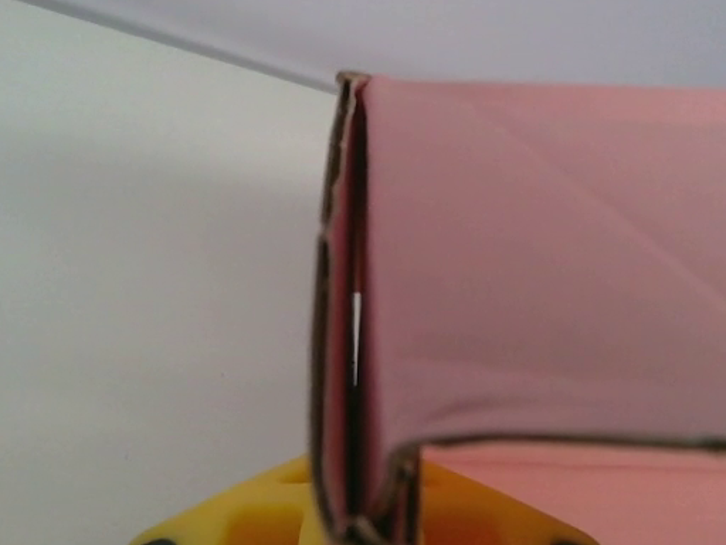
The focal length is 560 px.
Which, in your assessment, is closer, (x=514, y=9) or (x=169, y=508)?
(x=169, y=508)

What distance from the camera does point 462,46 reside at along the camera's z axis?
1.548 ft

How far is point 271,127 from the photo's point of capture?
39.9 centimetres

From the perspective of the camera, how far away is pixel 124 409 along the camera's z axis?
9.59 inches

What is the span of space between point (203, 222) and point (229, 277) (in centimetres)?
4.0

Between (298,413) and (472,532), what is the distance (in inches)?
8.36

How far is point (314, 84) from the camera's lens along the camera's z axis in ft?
1.54

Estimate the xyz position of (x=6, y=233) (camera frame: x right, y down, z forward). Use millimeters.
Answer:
(-175, -19, 271)

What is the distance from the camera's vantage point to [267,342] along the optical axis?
0.959 feet

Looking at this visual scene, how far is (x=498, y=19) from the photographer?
0.45 m

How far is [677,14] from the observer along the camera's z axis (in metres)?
0.46

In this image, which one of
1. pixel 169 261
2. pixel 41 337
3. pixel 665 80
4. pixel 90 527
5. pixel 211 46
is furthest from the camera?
pixel 665 80

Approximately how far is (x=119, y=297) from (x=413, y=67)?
1.075 feet

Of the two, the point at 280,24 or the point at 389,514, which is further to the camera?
the point at 280,24

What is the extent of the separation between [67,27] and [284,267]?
230mm

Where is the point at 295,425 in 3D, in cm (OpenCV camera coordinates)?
(-3.3, 7.4, 27.1)

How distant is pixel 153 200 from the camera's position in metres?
0.32
